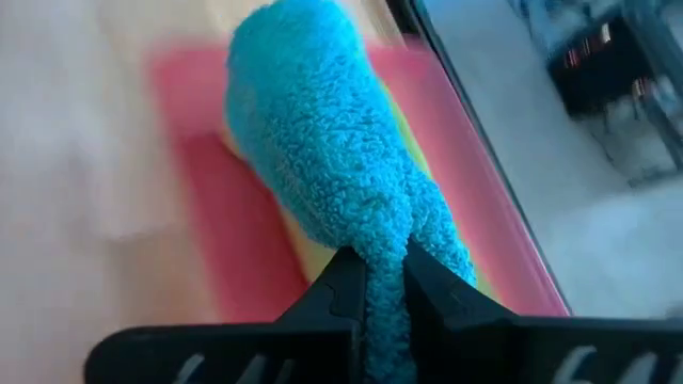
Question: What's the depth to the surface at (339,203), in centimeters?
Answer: roughly 9.5 centimeters

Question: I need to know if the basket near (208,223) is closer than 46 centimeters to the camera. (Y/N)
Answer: Y

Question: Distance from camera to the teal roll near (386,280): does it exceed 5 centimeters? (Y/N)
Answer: Y

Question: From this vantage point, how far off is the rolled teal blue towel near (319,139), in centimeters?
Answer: roughly 10.2 centimeters

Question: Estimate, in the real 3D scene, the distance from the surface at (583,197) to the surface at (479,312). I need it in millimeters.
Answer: roughly 2385 millimeters

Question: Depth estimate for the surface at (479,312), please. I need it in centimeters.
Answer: roughly 6.1 centimeters

